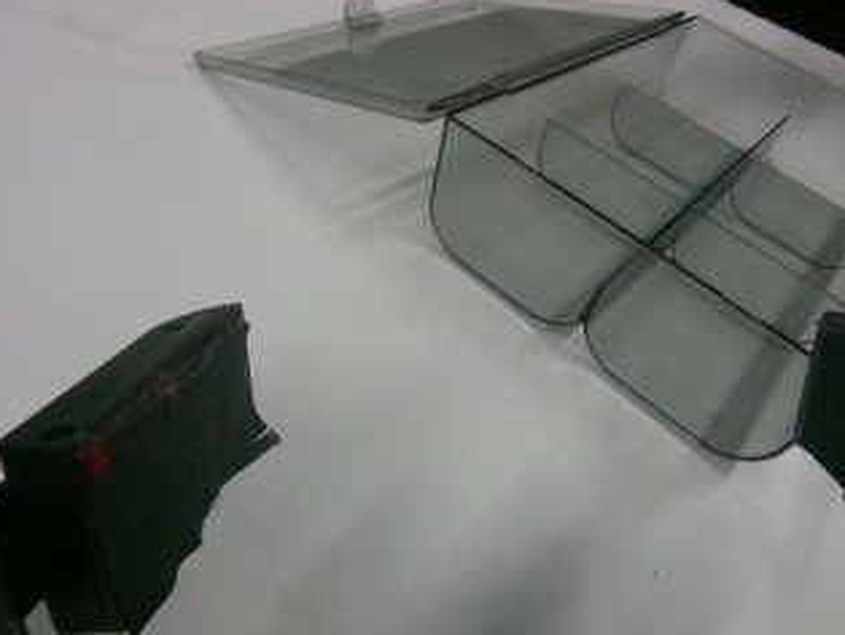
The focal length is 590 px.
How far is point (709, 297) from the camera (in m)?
0.135
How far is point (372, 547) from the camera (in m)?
0.123
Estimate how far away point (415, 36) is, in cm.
29.2
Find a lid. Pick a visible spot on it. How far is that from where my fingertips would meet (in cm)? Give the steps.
Where the fingertips would meet: pixel (520, 351), depth ≈ 11.4 cm
Lid: pixel (413, 63), depth ≈ 27.2 cm
Ahead = object depth − fingertip depth = 27.2 − 11.4 = 15.8 cm
Right of the fingertips ≈ -3.7 cm
Down from the fingertips ≈ -12.4 cm
Distance = √(ahead² + right² + down²) = √(15.8² + (-3.7)² + (-12.4)²) = 20.4 cm
